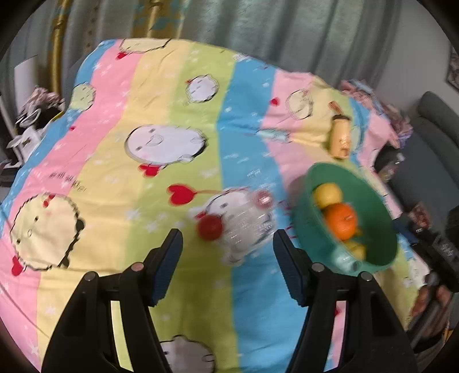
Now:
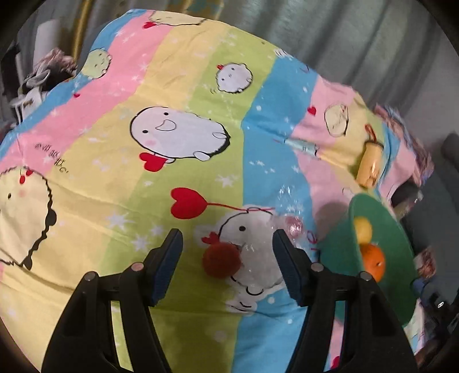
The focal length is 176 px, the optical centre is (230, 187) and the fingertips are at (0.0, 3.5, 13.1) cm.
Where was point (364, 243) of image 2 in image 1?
[334, 203]
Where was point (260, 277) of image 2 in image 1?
[244, 238]
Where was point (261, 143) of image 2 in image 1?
[234, 139]
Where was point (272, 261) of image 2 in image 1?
[251, 226]
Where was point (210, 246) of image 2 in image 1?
[201, 221]
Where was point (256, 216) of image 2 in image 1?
[234, 195]
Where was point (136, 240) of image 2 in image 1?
[148, 225]
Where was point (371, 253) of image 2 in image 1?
[340, 209]
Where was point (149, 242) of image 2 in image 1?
[158, 224]
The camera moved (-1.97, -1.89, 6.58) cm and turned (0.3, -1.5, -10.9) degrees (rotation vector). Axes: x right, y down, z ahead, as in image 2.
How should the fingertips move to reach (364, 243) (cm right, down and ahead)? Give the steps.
In image 1: (334, 203)
Lens distortion: too large to triangulate
Depth by eye ~ 19.1 cm
Right of the camera ~ 19.5 cm
Down from the camera ~ 8.1 cm
Offset = (right, down, depth) - fingertips = (19.5, 8.1, 19.1) - (0.0, 3.5, 13.1) = (19.5, 4.6, 6.0) cm
Would closing now pinch that exact spot? no
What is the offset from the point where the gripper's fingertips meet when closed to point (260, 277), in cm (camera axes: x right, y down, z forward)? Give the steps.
In image 1: (244, 238)
Lens distortion: too large to triangulate
Depth by eye ~ 15.7 cm
Right of the camera ~ 3.0 cm
Down from the camera ~ 8.9 cm
Offset = (right, down, depth) - fingertips = (3.0, 8.9, 15.7) - (0.0, 3.5, 13.1) = (3.0, 5.4, 2.6) cm
Would closing now pinch that exact spot? no
